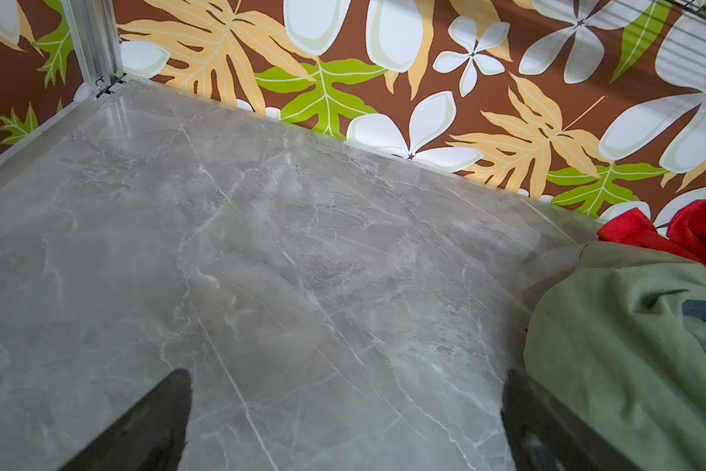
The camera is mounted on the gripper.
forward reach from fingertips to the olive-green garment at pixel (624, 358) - 0.116 metres.
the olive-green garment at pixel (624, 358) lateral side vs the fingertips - Right.
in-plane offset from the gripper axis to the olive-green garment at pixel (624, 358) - Right 0.231 metres / down 0.130 metres.
